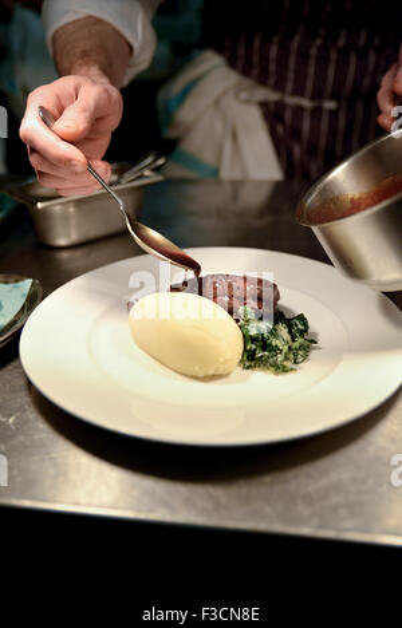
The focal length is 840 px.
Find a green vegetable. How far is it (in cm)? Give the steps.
Location: (274, 342)
Edges: (243, 335), (310, 347)
Apparent size = √((310 − 243)² + (347 − 335)²) = 68 px
True size ≈ 5.1 cm
Distance from the camera = focal length × true size / apparent size = 840 × 5.1 / 68 = 63.0 cm
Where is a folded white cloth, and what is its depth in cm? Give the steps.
Location: (215, 125)
Edges: (180, 71), (251, 178)
Apparent size = √((251 − 180)² + (178 − 71)²) = 128 px
True size ≈ 17.0 cm
Distance from the camera = focal length × true size / apparent size = 840 × 17.0 / 128 = 111.6 cm
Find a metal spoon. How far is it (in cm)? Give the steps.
Location: (136, 226)
Edges: (38, 107), (196, 275)
Apparent size = √((196 − 38)² + (275 − 107)²) = 231 px
True size ≈ 19.4 cm
Distance from the camera = focal length × true size / apparent size = 840 × 19.4 / 231 = 70.5 cm
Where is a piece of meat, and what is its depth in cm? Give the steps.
Location: (233, 292)
Edges: (173, 284), (278, 299)
Apparent size = √((278 − 173)² + (299 − 284)²) = 106 px
True size ≈ 8.4 cm
Distance from the camera = focal length × true size / apparent size = 840 × 8.4 / 106 = 66.6 cm
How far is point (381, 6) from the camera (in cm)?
99.6
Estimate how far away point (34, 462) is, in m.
0.550
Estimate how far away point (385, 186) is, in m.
0.643
